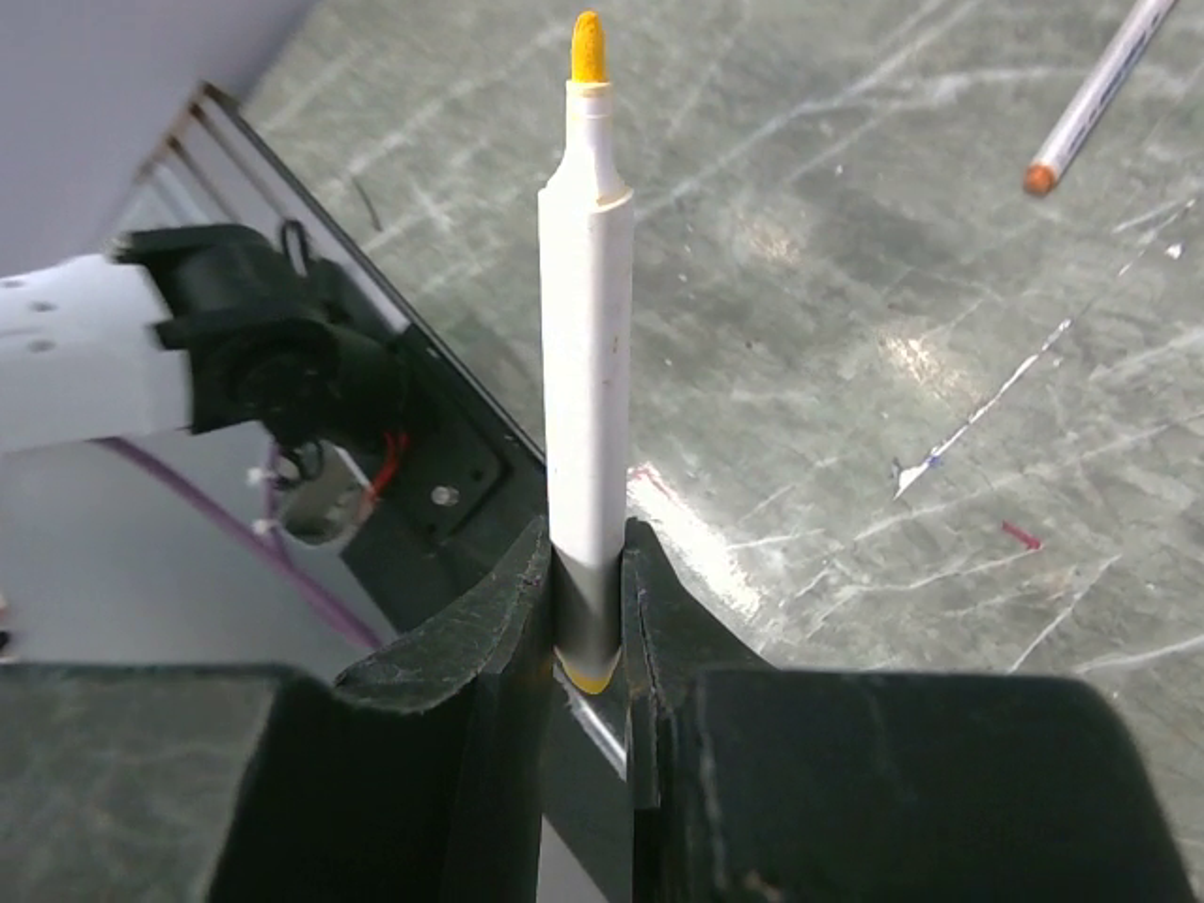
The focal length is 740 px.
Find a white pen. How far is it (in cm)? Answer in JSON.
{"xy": [587, 211], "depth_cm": 9.0}
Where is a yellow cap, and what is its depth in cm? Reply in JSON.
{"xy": [587, 32], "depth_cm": 8.1}
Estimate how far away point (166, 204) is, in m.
0.542
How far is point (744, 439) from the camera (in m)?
0.357
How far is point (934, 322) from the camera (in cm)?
32.9
